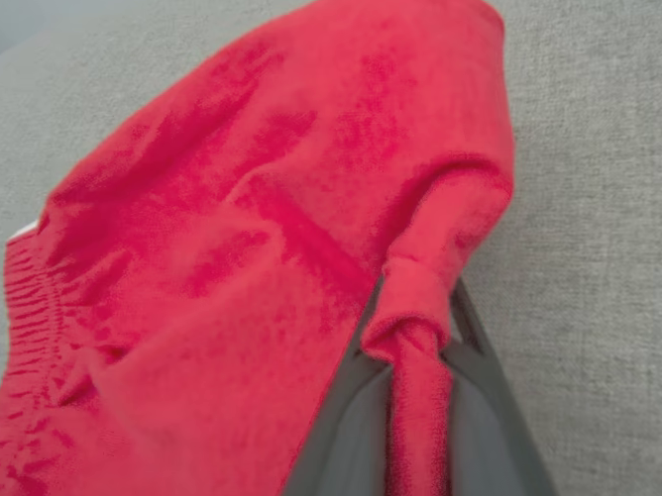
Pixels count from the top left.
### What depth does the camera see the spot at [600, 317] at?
11.9 cm

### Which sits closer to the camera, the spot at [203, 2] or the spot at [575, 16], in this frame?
The spot at [575, 16]

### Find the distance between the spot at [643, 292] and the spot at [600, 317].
1.3 cm

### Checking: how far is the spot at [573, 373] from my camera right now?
11.7 cm

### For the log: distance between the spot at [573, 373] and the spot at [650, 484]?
2.9 cm

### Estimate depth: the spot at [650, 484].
10.0 cm

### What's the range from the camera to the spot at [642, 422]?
10.6 cm

